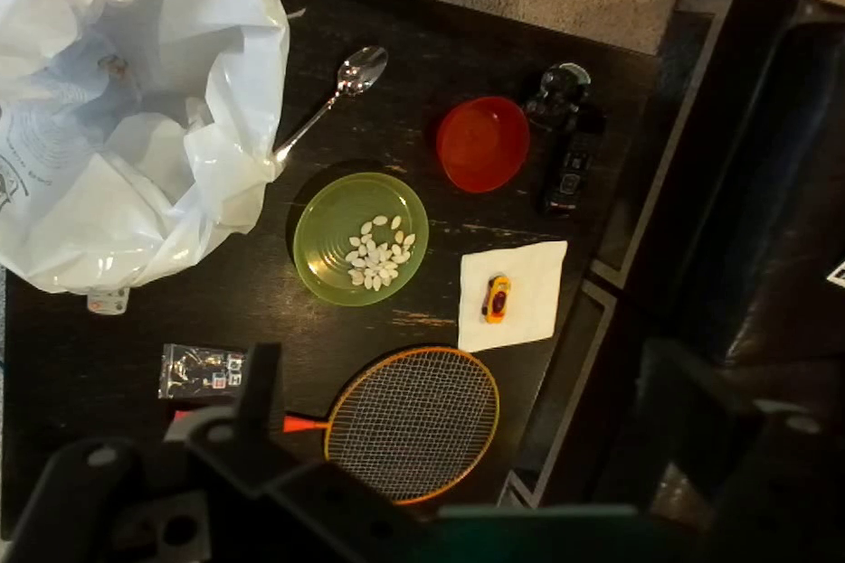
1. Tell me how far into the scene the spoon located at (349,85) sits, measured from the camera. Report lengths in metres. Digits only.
0.79
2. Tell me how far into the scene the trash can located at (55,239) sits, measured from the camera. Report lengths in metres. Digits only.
0.47
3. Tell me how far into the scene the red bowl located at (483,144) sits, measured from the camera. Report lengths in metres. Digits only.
0.86
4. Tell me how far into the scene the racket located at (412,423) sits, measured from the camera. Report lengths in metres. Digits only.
1.05
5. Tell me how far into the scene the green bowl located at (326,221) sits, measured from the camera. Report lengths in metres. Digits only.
0.86
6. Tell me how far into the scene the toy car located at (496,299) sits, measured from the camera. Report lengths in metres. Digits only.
0.98
